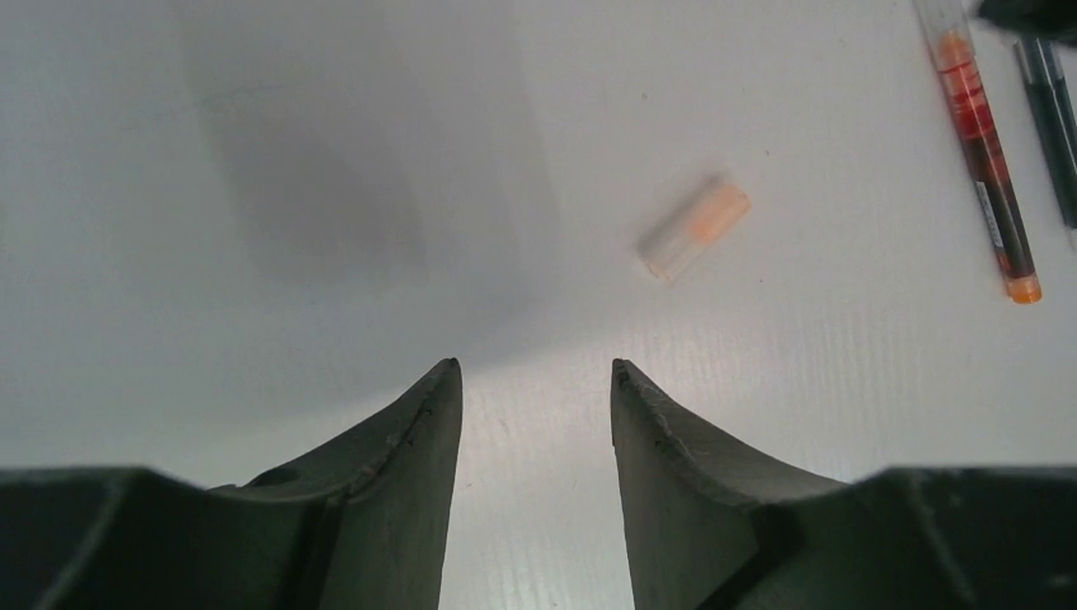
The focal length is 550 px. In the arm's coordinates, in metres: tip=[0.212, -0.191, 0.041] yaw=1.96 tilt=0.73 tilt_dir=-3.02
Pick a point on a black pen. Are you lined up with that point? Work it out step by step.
Black pen: at (1042, 69)
Going straight down, the gripper lands at: (512, 342)
Gap right in the picture ≈ 0.202 m
Gap up in the picture ≈ 0.094 m
Picture right, in the arm's axes = (cos(yaw), sin(yaw)) = (cos(1.96), sin(1.96)) = (-0.379, 0.925)
Picture up, in the arm's axes = (-sin(yaw), cos(yaw)) = (-0.925, -0.379)
Move = gap right × picture right + gap up × picture up = 0.202 × (-0.379, 0.925) + 0.094 × (-0.925, -0.379) = (-0.164, 0.151) m
Target = tip + move = (0.212, -0.191) + (-0.164, 0.151) = (0.048, -0.040) m
Length of the move = √((-0.164)² + 0.151²) = 0.223 m
Lined up (within 0.02 m)? 0.223 ≥ 0.02, so no
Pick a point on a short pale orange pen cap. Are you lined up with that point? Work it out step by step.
Short pale orange pen cap: at (711, 210)
Going straight down, the gripper lands at: (512, 342)
Gap right in the picture ≈ 0.070 m
Gap up in the picture ≈ 0.042 m
Picture right, in the arm's axes = (cos(yaw), sin(yaw)) = (cos(1.96), sin(1.96)) = (-0.379, 0.925)
Picture up, in the arm's axes = (-sin(yaw), cos(yaw)) = (-0.925, -0.379)
Move = gap right × picture right + gap up × picture up = 0.070 × (-0.379, 0.925) + 0.042 × (-0.925, -0.379) = (-0.065, 0.049) m
Target = tip + move = (0.212, -0.191) + (-0.065, 0.049) = (0.147, -0.142) m
Length of the move = √((-0.065)² + 0.049²) = 0.081 m
Lined up (within 0.02 m)? 0.081 ≥ 0.02, so no
